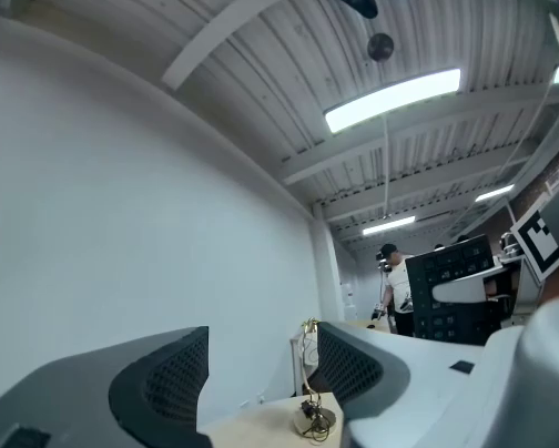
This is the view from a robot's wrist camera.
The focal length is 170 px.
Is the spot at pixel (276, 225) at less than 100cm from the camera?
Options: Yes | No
No
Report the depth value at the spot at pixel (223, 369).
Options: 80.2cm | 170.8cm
80.2cm
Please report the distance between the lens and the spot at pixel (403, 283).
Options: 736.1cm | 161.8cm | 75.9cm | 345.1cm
161.8cm
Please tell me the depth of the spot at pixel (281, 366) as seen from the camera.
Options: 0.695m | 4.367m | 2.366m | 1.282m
1.282m
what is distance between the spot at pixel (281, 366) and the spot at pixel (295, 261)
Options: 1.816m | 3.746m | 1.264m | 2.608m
1.264m
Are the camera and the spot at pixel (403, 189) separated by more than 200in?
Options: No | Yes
No
